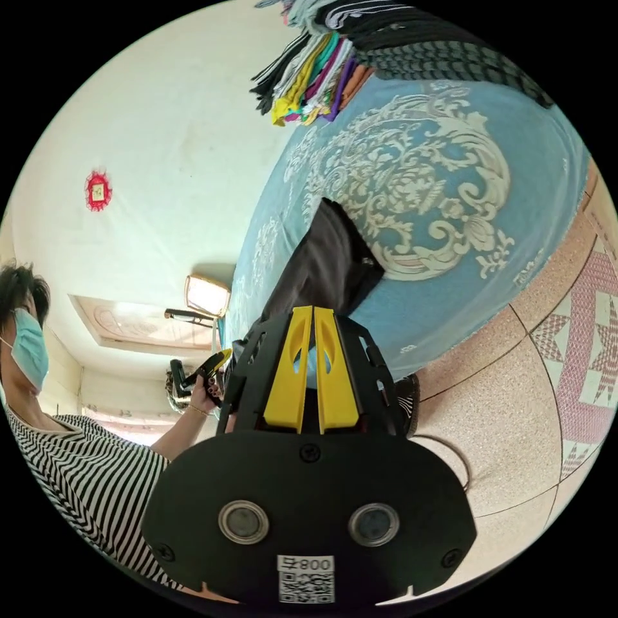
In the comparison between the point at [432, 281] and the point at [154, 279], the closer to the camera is the point at [432, 281].
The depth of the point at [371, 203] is 18.8 centimeters.
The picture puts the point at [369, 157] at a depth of 19.0 centimeters.
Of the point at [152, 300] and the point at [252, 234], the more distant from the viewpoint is the point at [152, 300].
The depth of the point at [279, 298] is 36.9 centimeters.
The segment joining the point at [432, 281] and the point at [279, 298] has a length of 28.8 centimeters.
